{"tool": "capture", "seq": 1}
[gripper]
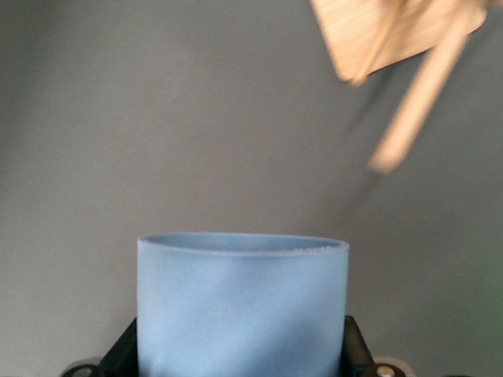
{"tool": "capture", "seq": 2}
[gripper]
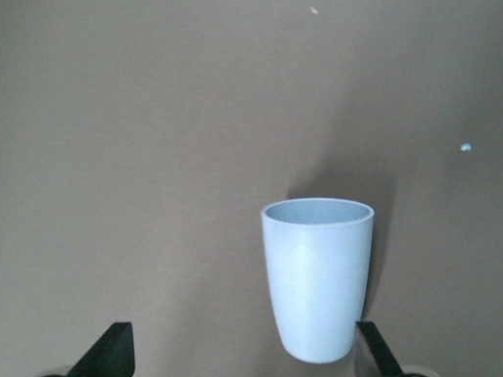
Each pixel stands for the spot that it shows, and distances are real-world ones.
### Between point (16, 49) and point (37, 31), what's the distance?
approximately 25 millimetres

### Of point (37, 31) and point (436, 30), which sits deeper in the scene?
point (37, 31)

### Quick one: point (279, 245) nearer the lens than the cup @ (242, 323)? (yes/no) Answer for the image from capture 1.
no

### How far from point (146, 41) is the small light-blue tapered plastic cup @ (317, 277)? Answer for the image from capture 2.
approximately 233 millimetres

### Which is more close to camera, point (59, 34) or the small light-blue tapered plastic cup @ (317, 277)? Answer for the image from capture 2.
the small light-blue tapered plastic cup @ (317, 277)

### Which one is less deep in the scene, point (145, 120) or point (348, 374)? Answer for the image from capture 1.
point (348, 374)

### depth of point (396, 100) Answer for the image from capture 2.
approximately 288 millimetres

